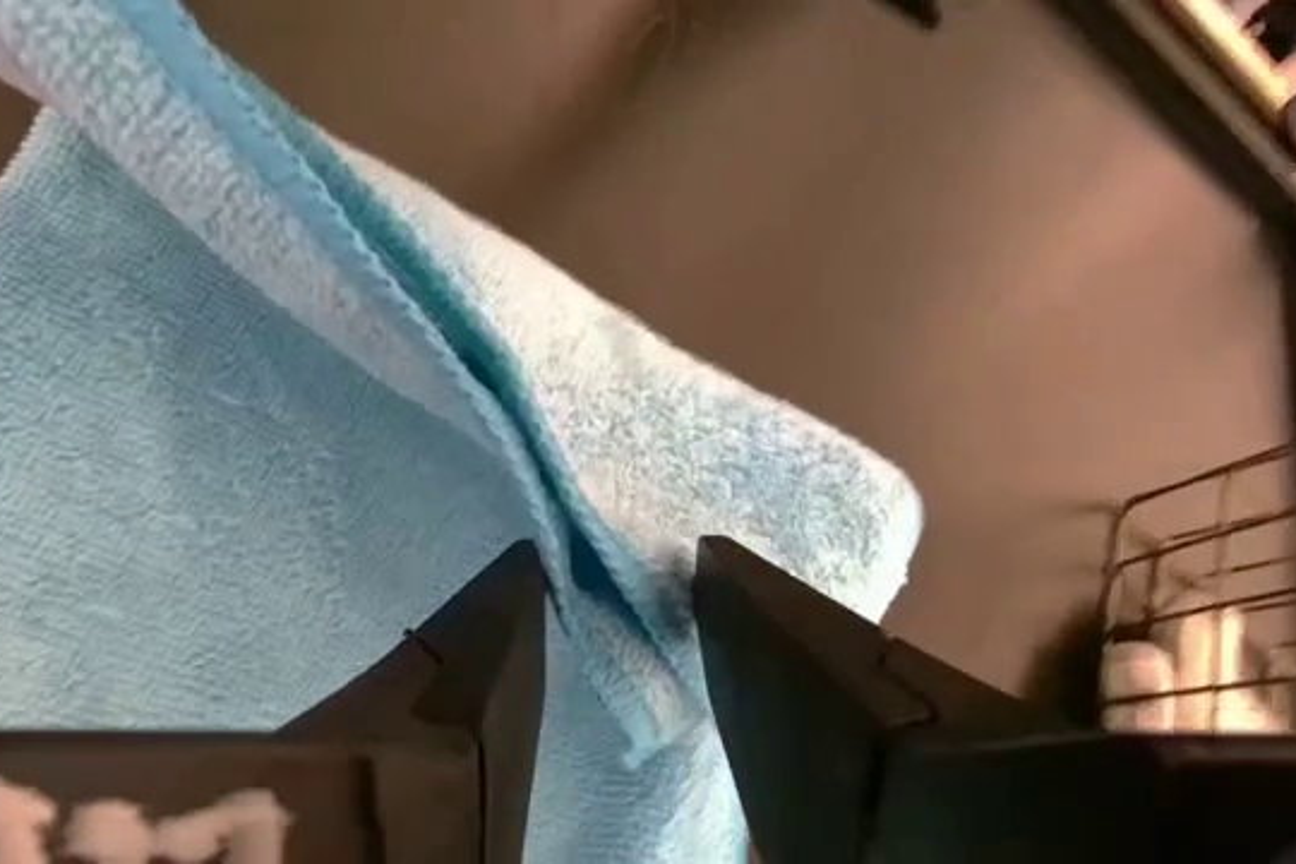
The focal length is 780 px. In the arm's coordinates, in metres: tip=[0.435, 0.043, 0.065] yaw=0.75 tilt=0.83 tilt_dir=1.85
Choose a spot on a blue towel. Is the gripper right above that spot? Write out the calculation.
Blue towel: pixel (238, 392)
Where the gripper would land: (582, 580)
Offset right in the picture ≈ -0.049 m
Offset up in the picture ≈ 0.043 m
Picture right, in the arm's axes = (cos(yaw), sin(yaw)) = (cos(0.75), sin(0.75)) = (0.732, 0.682)
Picture up, in the arm's axes = (-sin(yaw), cos(yaw)) = (-0.682, 0.732)
Move = offset right × picture right + offset up × picture up = -0.049 × (0.732, 0.682) + 0.043 × (-0.682, 0.732) = (-0.065, -0.002) m
New position = tip + move = (0.435, 0.043) + (-0.065, -0.002) = (0.370, 0.041) m
Length of the move = √((-0.065)² + (-0.002)²) = 0.065 m
Lined up (within 0.02 m)? 0.065 ≥ 0.02, so no
